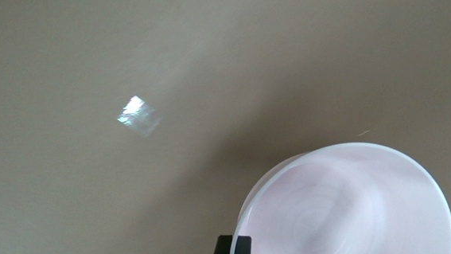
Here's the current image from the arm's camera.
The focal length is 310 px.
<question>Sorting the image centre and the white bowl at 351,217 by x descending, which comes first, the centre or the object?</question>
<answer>The object</answer>
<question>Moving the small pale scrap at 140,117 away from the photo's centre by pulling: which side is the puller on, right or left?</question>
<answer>Left</answer>
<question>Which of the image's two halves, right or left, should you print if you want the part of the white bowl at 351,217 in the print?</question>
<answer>Right</answer>
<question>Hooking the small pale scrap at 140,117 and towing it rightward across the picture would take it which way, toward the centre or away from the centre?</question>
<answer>Toward the centre</answer>
